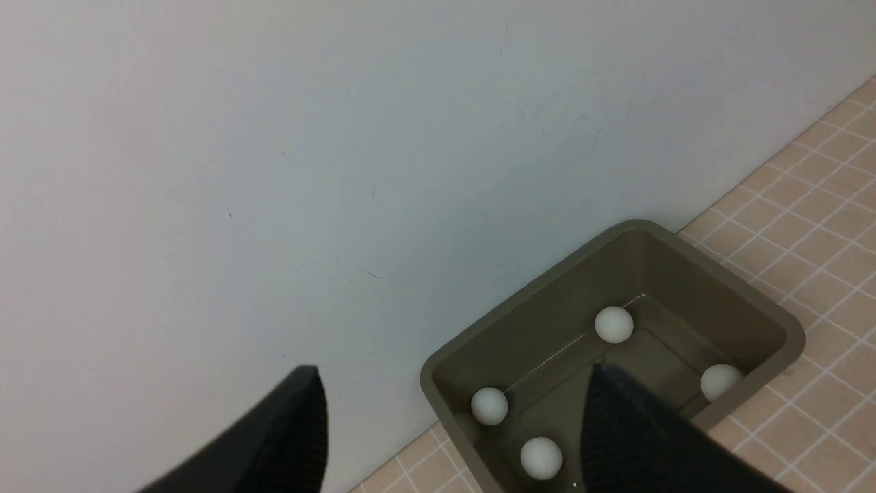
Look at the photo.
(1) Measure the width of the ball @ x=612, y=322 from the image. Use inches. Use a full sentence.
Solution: Width-wise, the ball @ x=612, y=322 comes in at 1.5 in.
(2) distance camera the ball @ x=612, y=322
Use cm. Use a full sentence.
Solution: The distance between the lens and the ball @ x=612, y=322 is 66.4 cm.
